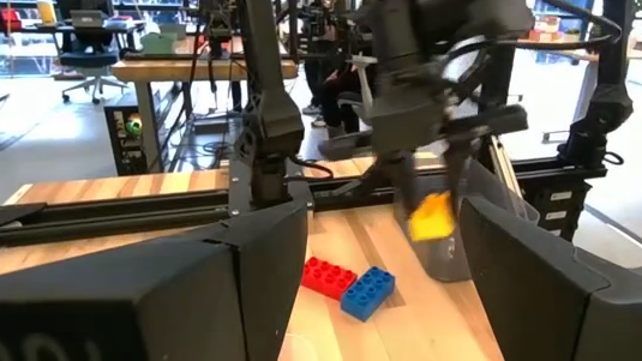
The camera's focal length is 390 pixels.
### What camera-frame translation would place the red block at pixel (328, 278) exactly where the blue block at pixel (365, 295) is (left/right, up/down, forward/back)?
Right 0.041 m, down 0.011 m, back 0.023 m

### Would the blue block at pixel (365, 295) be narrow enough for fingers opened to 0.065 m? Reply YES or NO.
YES

